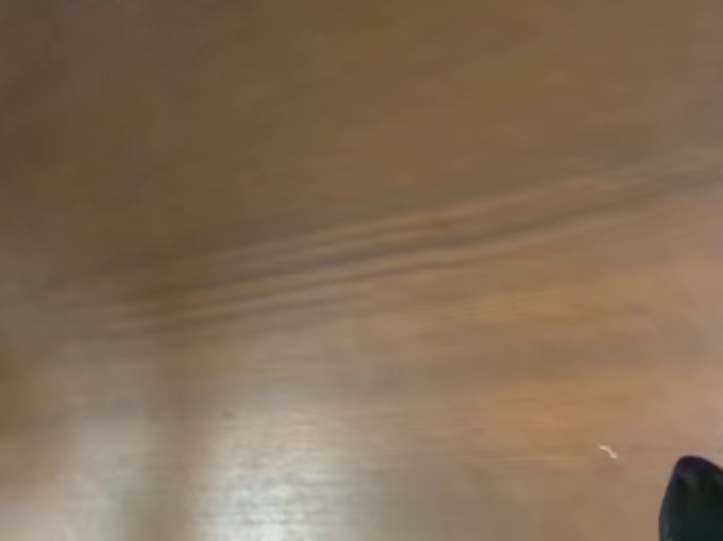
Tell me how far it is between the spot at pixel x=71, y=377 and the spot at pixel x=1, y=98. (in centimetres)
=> approximately 18.2 centimetres
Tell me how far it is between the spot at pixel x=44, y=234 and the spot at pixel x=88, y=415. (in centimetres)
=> approximately 12.8 centimetres
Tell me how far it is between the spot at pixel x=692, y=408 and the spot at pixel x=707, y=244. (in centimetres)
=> approximately 7.3 centimetres
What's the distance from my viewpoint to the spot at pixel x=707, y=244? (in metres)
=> approximately 0.270 metres
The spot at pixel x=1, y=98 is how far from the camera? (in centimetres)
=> approximately 37.1 centimetres
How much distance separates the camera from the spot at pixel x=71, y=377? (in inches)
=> approximately 17.1 inches
